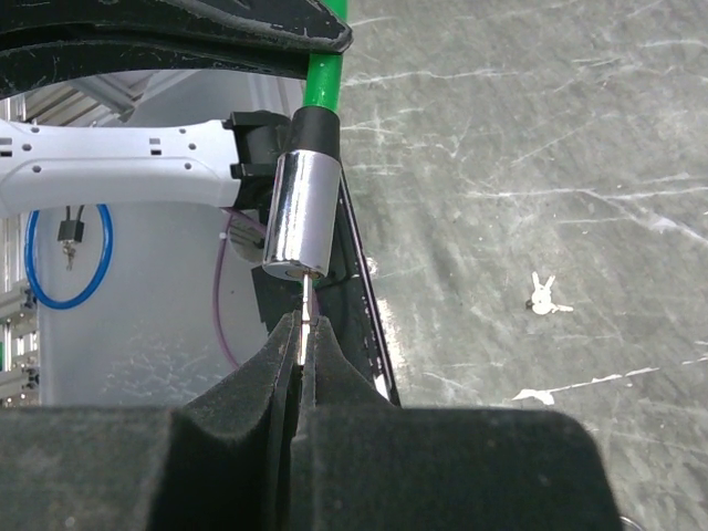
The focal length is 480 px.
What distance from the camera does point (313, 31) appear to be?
168 millimetres

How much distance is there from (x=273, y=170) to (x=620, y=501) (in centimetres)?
38.8

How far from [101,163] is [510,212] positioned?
363mm

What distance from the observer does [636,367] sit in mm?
406

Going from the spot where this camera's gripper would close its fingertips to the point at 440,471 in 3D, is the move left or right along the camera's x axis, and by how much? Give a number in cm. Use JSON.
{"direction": "right", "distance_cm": 2.0}

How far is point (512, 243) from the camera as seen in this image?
1.514 ft

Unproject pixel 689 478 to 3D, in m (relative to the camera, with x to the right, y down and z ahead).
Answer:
(0.256, 0.162, 0.380)

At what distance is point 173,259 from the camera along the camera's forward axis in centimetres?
60.6

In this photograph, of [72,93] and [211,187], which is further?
[72,93]

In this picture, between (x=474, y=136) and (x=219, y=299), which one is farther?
(x=219, y=299)

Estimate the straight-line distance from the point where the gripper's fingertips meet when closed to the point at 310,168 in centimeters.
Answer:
4.9

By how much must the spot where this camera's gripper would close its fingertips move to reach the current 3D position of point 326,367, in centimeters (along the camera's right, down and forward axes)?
(0.9, 0.3, -5.2)

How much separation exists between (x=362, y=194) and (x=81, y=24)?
396mm

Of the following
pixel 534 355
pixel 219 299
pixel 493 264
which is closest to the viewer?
pixel 534 355

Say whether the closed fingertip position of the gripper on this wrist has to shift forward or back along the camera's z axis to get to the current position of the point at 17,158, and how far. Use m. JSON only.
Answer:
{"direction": "forward", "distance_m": 0.183}

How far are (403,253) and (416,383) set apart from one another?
0.425 ft

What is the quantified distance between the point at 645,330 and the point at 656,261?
0.192ft

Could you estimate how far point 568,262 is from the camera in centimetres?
44.1

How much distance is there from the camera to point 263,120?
0.419 m

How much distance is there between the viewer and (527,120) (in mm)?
480

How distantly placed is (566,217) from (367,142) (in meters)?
0.222

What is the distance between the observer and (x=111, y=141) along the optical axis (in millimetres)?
368

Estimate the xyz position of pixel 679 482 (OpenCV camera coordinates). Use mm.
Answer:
(249, 167, 381)

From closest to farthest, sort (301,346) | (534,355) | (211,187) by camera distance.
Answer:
(301,346)
(211,187)
(534,355)

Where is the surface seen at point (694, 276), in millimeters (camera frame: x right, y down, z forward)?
(276, 9, 405)

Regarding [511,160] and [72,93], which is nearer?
[511,160]

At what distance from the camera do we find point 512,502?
0.030 m
